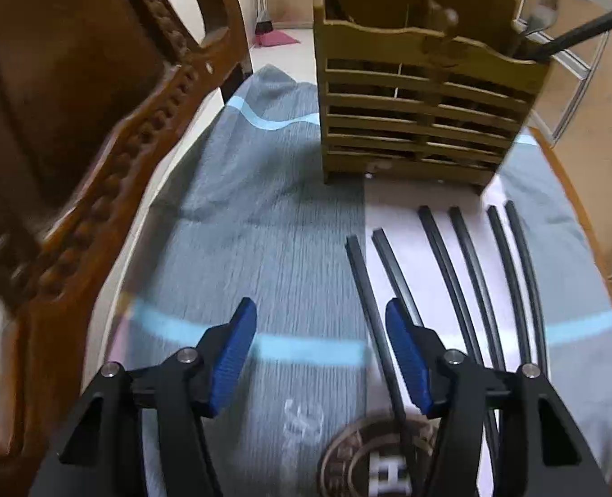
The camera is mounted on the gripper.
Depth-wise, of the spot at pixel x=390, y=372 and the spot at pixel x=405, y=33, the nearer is the spot at pixel x=405, y=33.
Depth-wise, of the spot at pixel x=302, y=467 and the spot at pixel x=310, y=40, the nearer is the spot at pixel x=302, y=467.
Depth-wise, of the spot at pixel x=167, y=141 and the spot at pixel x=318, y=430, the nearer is the spot at pixel x=318, y=430.
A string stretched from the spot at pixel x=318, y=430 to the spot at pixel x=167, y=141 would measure 188 millimeters.
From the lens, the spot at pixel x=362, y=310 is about 159 millimeters away.
